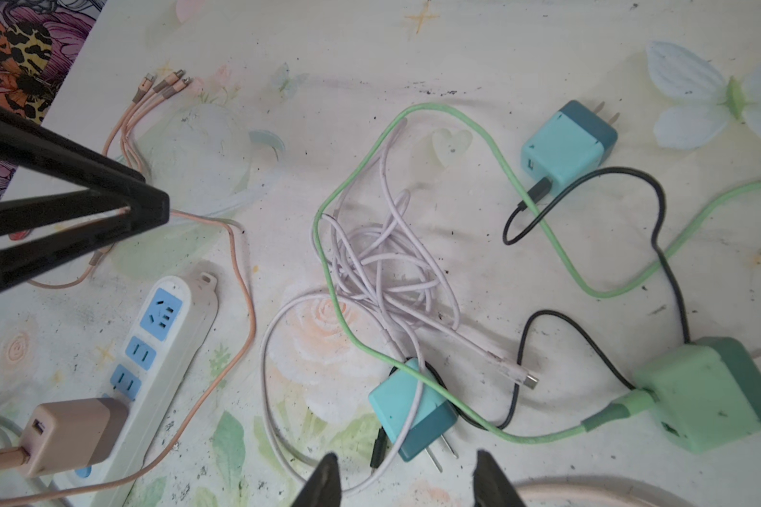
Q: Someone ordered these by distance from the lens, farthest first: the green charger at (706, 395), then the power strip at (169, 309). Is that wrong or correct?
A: wrong
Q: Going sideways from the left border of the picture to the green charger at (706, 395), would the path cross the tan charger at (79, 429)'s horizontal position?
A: yes
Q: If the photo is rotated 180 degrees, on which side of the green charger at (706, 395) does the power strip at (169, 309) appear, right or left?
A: right
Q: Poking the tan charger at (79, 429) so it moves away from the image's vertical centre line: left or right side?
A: right
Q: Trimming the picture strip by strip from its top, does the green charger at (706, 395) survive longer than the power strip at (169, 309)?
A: yes
